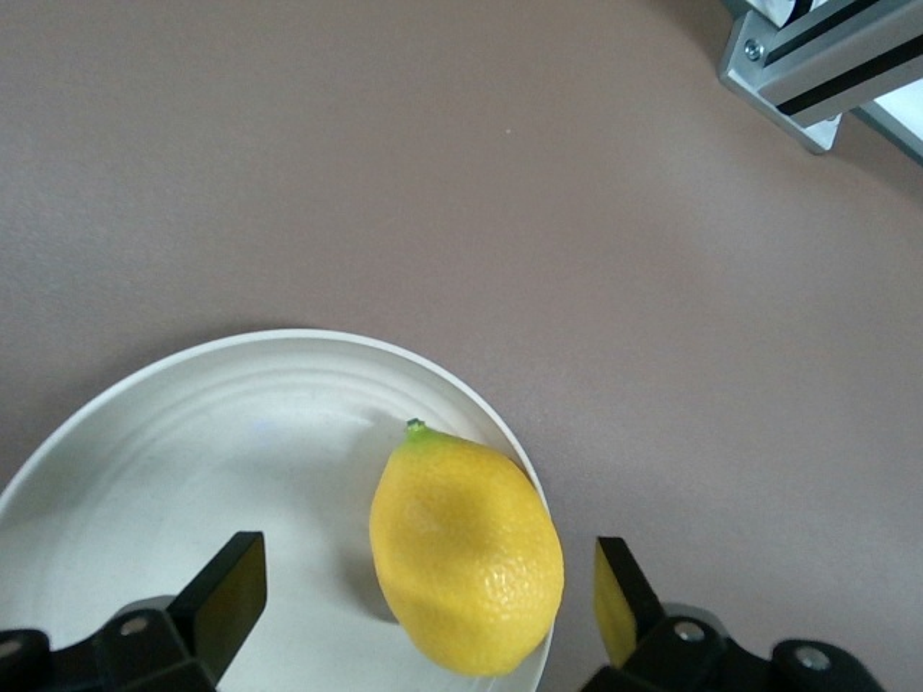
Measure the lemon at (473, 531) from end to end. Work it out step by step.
Real span ~ 7.0 cm
Endpoints: (427, 655), (503, 455)
Span in pixels = sqrt((503 - 427)**2 + (655 - 455)**2) = 214 px
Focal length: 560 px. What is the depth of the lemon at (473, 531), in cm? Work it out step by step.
Distance = focal length * real span / span in pixels = 560 * 7.0 / 214 = 18.3 cm
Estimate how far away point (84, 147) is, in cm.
19.4
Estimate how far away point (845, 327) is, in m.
0.319
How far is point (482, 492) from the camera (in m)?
0.185
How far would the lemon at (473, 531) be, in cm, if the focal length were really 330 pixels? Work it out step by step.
Distance = focal length * real span / span in pixels = 330 * 7.0 / 214 = 10.8 cm
